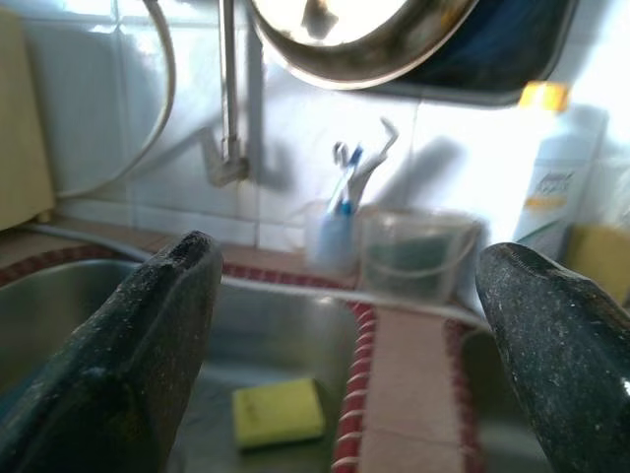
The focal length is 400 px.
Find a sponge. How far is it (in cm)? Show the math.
Location: (278, 413)
Edges: (234, 420), (321, 406)
Apparent size = √((321 - 234)² + (420 - 406)²) = 88 px
Real size ≈ 9.7 cm
Distance = focal length × real size / apparent size = 400 × 9.7 / 88 = 44.1 cm
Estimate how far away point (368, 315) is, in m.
0.40
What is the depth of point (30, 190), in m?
0.53
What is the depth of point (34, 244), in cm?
50.5
